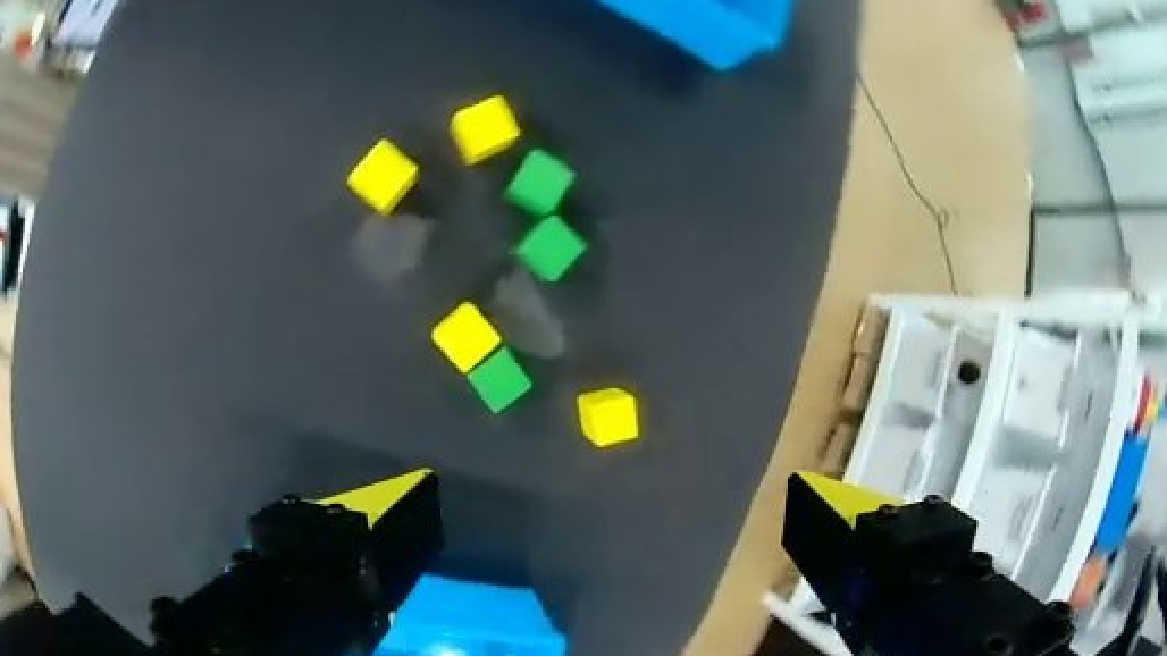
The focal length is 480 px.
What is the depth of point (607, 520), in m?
0.347
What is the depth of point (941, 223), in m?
1.675
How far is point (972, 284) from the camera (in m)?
1.807
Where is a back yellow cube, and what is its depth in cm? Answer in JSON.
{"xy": [609, 414], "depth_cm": 31.2}
